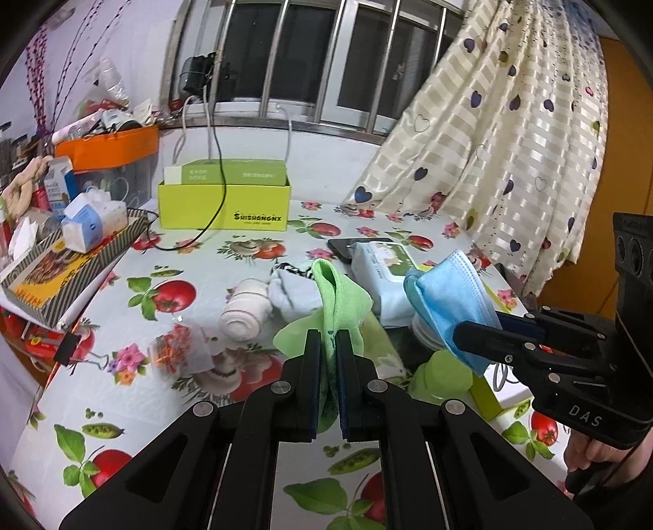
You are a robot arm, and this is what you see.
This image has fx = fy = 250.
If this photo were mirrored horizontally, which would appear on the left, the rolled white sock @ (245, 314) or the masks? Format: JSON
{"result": "the masks"}

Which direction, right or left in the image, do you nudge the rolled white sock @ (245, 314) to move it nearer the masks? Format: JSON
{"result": "right"}

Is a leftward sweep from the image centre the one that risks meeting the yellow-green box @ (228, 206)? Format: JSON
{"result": "yes"}

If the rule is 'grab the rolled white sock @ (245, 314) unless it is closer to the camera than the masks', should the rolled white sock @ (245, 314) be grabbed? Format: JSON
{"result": "yes"}

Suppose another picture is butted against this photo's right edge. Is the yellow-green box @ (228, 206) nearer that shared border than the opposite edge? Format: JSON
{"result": "no"}

